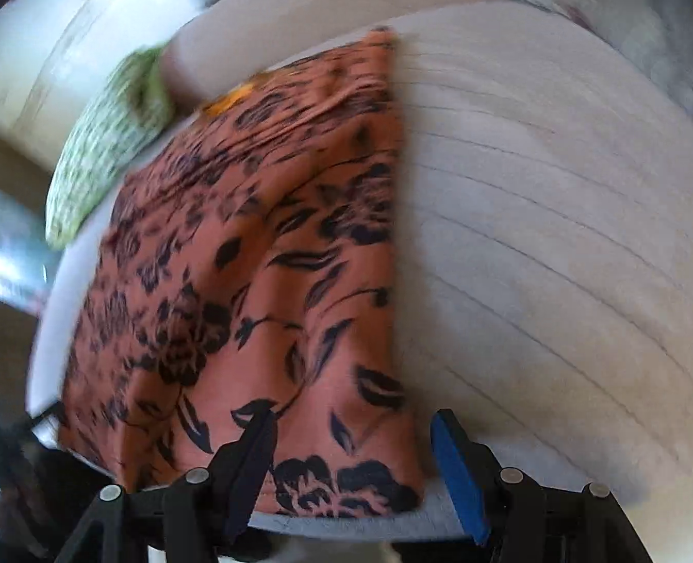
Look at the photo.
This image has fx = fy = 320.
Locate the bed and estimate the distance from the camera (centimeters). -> column 551, row 249, 14.9 cm
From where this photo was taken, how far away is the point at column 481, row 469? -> 7.2 cm.
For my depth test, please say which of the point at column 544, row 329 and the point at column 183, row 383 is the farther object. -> The point at column 183, row 383.
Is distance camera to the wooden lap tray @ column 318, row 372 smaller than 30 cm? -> Not in frame.
